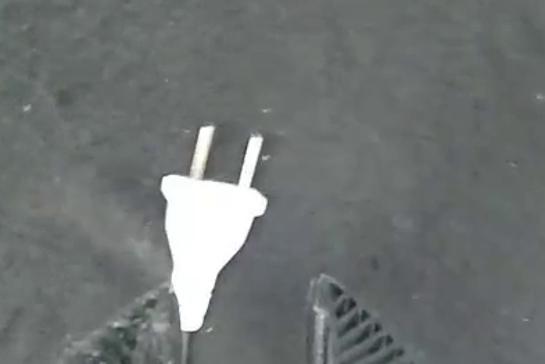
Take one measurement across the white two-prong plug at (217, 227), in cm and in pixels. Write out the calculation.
Actual span ~ 2.2 cm
Endpoints: (167, 231), (250, 225)
Span in pixels = sqrt((250 - 167)**2 + (231 - 225)**2) = 83 px
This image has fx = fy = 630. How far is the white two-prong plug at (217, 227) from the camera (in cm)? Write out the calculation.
Depth = focal length * actual span / span in pixels = 630 * 2.2 / 83 = 16.7 cm
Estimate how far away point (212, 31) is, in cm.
15.6
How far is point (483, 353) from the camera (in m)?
0.193
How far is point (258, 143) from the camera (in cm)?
16.3
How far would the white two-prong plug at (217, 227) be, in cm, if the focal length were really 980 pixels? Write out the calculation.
Depth = focal length * actual span / span in pixels = 980 * 2.2 / 83 = 26.0 cm
